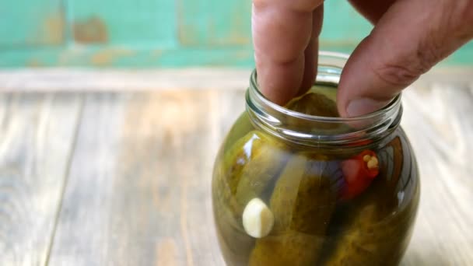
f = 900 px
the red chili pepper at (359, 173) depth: 0.440 m.
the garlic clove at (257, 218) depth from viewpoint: 0.444 m.
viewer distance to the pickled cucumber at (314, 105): 0.467 m.
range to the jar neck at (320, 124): 0.441 m.
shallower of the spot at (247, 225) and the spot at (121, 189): The spot at (247, 225).
